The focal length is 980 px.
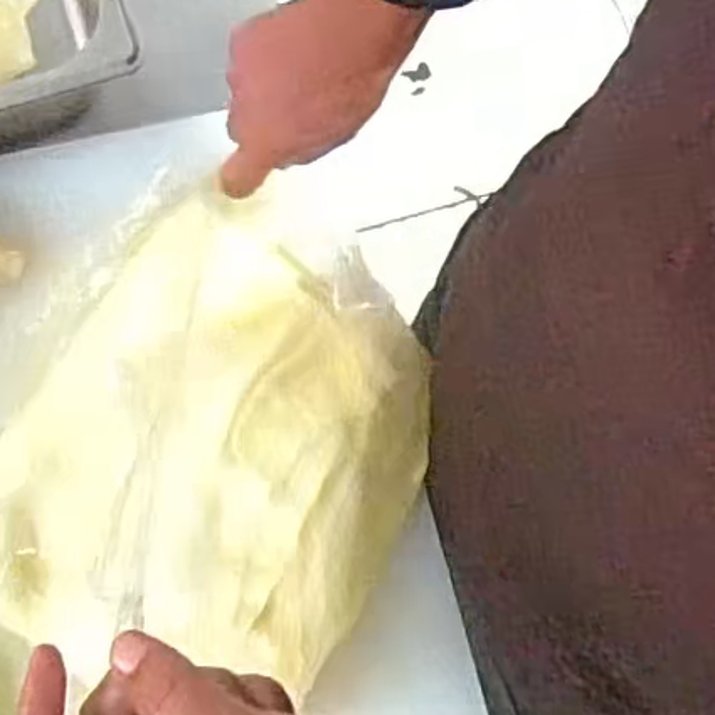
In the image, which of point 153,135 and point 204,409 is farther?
point 153,135

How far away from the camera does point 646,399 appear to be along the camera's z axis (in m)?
0.535

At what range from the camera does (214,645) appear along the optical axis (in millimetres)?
537

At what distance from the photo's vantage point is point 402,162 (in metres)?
1.530

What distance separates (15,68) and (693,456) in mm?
484

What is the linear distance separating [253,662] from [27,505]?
0.147 m

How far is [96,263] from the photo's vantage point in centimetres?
61.7

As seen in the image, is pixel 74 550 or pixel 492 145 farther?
pixel 492 145

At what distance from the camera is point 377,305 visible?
1.948 ft

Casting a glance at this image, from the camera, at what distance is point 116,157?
63.6 cm

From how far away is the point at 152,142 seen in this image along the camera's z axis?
641 millimetres

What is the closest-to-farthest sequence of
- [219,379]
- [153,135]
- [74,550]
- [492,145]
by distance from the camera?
[74,550], [219,379], [153,135], [492,145]

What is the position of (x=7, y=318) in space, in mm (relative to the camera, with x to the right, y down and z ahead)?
(-223, -25, 607)

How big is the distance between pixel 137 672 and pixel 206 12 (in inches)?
46.32

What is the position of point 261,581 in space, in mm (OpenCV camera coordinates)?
(-54, 121, 552)

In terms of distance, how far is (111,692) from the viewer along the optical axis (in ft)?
1.203

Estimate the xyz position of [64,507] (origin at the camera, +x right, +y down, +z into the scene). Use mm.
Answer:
(-157, 79, 522)

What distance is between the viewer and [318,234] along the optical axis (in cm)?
145.8

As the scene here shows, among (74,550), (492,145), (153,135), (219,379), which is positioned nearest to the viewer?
(74,550)

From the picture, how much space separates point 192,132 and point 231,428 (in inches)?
8.40

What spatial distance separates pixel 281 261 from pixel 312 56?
13.5cm

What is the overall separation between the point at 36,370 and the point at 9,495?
3.77 inches

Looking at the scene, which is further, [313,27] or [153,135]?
[153,135]
